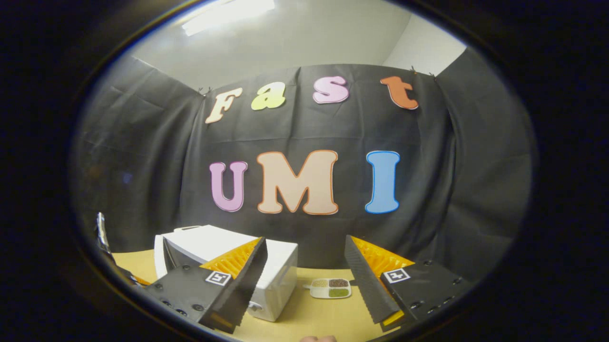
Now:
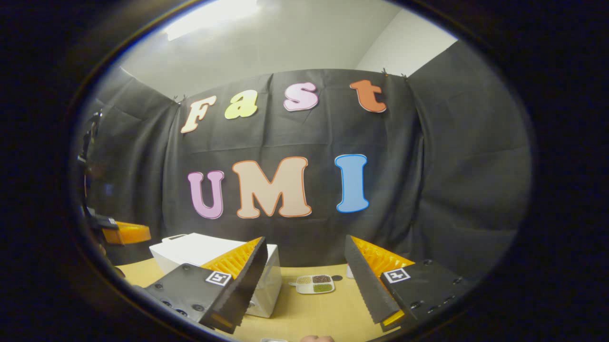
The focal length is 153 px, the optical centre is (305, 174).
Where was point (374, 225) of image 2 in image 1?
[402, 229]
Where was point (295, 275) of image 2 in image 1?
[310, 277]
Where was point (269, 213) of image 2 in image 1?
[292, 208]
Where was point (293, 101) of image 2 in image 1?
[323, 94]
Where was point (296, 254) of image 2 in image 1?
[317, 254]
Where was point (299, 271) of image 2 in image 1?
[315, 273]
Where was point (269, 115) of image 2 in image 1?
[297, 107]
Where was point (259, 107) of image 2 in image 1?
[287, 98]
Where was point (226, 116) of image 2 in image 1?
[253, 107]
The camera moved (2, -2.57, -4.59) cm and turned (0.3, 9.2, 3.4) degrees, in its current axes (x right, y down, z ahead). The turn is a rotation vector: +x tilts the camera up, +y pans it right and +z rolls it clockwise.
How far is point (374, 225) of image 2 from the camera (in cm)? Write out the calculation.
Same point in image 1: (402, 229)
Lens distortion: too large to triangulate
Estimated depth ≈ 67.4 cm
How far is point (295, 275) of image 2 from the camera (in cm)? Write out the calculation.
Same point in image 1: (310, 277)
Lens distortion: too large to triangulate
Estimated depth ≈ 58.4 cm
